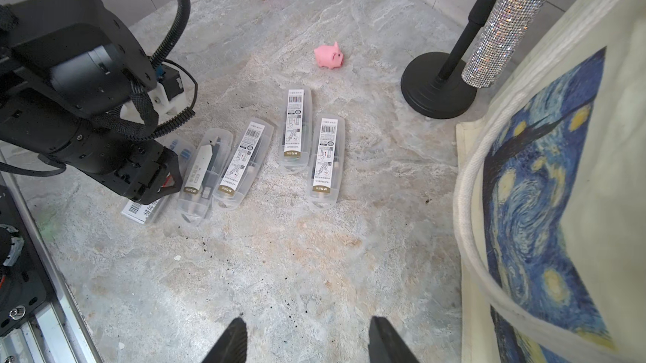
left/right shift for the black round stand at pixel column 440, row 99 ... 8 inches right
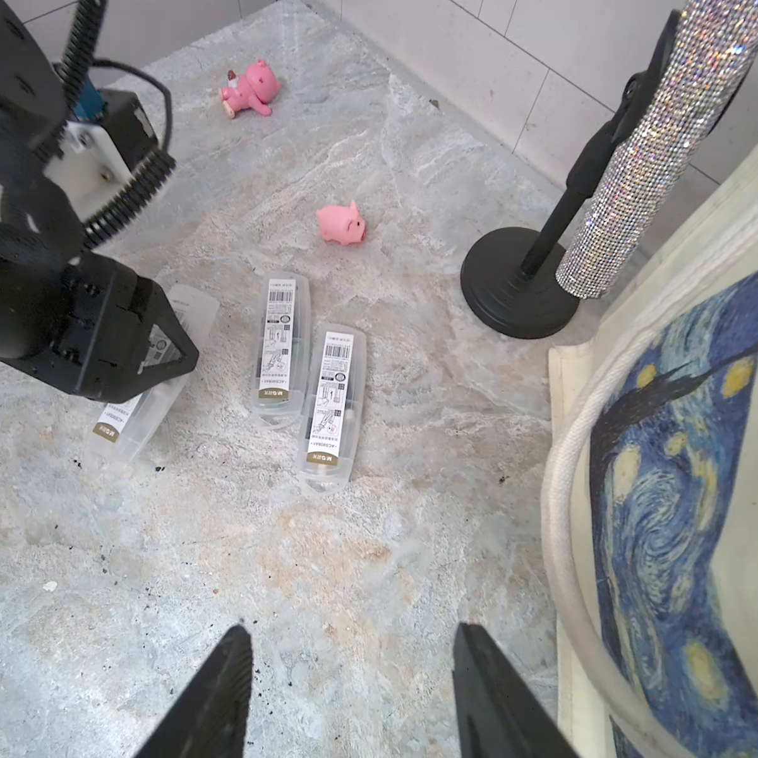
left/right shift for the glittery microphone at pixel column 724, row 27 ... 6 inches right
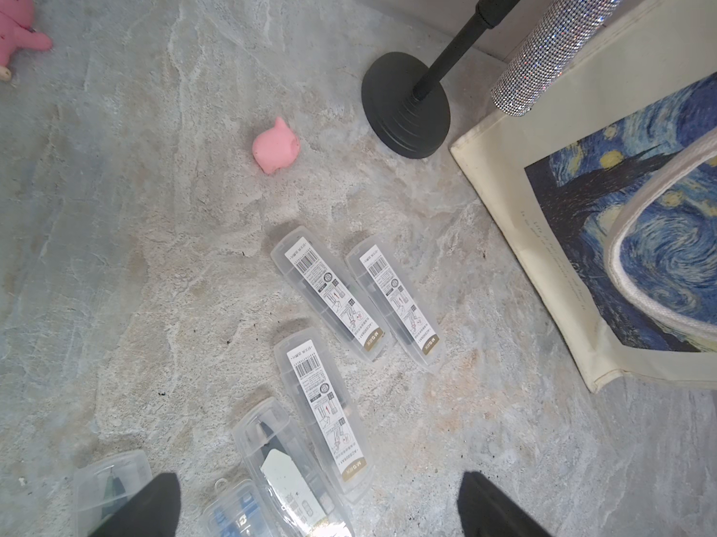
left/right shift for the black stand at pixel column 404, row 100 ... 4 inches right
